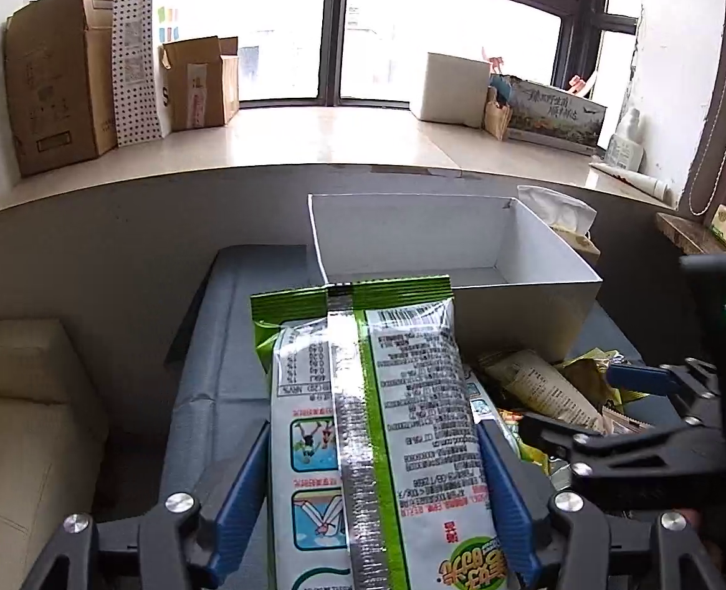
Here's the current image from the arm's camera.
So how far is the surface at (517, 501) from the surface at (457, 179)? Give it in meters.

0.556 m.

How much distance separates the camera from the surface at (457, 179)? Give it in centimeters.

56.8 cm.

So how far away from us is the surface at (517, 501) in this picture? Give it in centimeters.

7.4 cm.

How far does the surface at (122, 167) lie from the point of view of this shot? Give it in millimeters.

542 mm.

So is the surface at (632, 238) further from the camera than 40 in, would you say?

No.

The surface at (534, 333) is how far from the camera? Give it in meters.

0.375 m.

